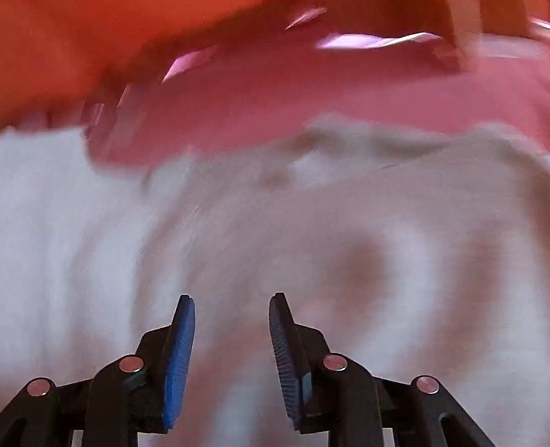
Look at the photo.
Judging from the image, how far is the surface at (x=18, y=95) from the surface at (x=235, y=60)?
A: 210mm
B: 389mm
B
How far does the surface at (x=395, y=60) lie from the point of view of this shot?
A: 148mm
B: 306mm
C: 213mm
B
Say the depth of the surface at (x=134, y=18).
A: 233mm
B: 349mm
B
